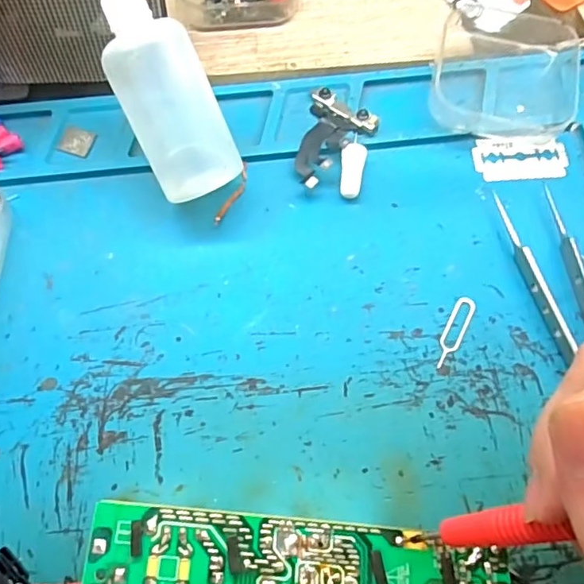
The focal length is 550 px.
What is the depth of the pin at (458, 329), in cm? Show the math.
Edges: (469, 298), (437, 370)
True size ≈ 3.2 cm
Apparent size = sqrt((469 - 437)^2 + (370 - 298)^2) = 79 px
Depth = focal length * true size / apparent size = 550 * 3.2 / 79 = 22.3 cm
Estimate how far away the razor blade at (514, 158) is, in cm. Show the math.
Edges: (472, 160), (568, 160)
True size ≈ 4.4 cm
Apparent size = 568 - 472 = 96 px
Depth = focal length * true size / apparent size = 550 * 4.4 / 96 = 25.2 cm
